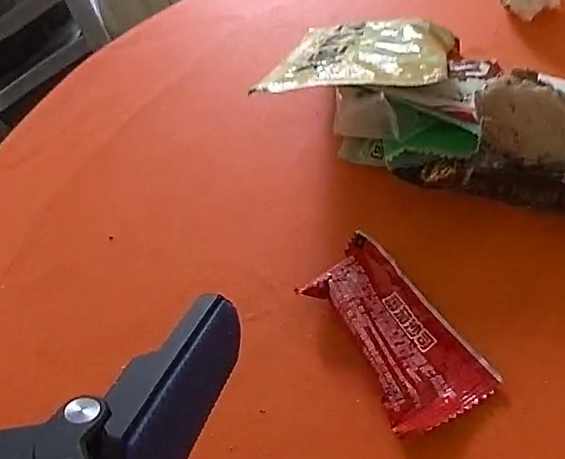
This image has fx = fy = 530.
1. How far off is pixel x=353, y=428 from whoever took this picture, in m? Round it.
0.17 meters.
2. How far away from the viewer does the red wrapper at x=409, y=348 sit, in m? Round it.
Its depth is about 0.17 meters.
3. What's the depth to the dark wrapper at x=525, y=185, in m? Round it.
Somewhere near 0.18 meters.
4. Which of pixel x=266, y=3 and the gold packet at x=358, y=56 is at the greater distance from the camera?
Pixel x=266, y=3 is farther.
5. Is the distance from the camera to pixel x=108, y=311 smaller than the distance from the camera to pixel x=454, y=413?
No
6. From the camera, how far is pixel x=75, y=159, in m? Round it.
Its depth is about 0.29 meters.
7. Pixel x=105, y=101: less than 0.7 meters from camera?
Yes
8. Can you estimate how far the gold packet at x=358, y=56 is from the red wrapper at x=409, y=348, in m? Round it.
0.12 meters or so.
